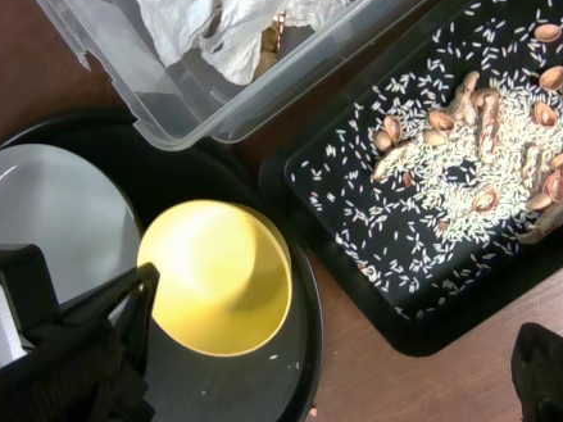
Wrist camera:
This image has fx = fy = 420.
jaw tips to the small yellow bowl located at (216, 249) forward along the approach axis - 22.3 cm
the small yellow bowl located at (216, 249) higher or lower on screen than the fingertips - Higher
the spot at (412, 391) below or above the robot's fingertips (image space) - Below
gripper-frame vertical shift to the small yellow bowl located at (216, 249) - Down 11.8 cm
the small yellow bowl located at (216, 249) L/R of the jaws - Left
